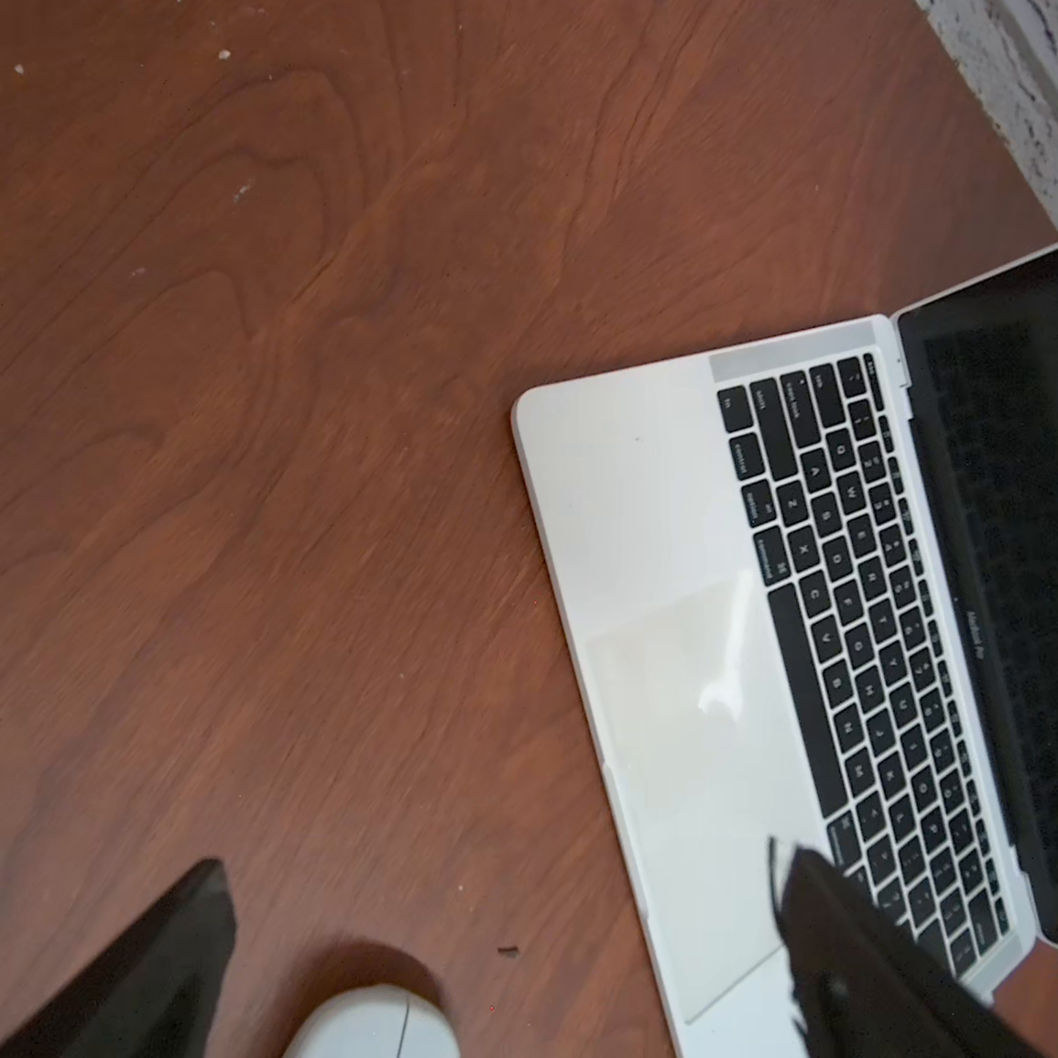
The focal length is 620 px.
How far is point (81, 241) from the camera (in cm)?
17.1
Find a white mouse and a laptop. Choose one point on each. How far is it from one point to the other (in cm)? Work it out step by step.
White mouse: at (376, 1021), depth: about 16.9 cm
Laptop: at (976, 560), depth: about 30.5 cm
Offset across the image: about 28.9 cm
Depth offset = 30.5 - 16.9 = 13.6 cm
Straight-line distance = sqrt(offset across the image^2 + depth offset^2) = sqrt(28.9^2 + 13.6^2) = 31.9 cm
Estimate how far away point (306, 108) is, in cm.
20.0
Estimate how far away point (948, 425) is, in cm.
29.8
